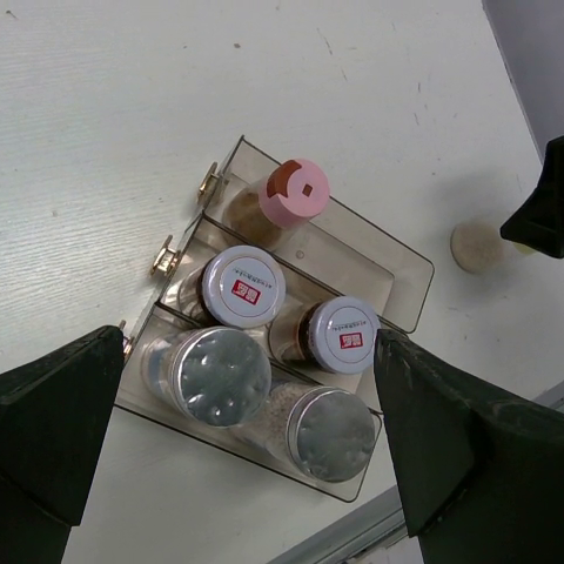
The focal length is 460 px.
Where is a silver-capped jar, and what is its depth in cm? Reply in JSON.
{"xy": [213, 373], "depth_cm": 26.2}
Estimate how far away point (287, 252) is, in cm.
46.0
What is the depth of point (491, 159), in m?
0.588
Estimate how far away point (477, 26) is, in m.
0.614
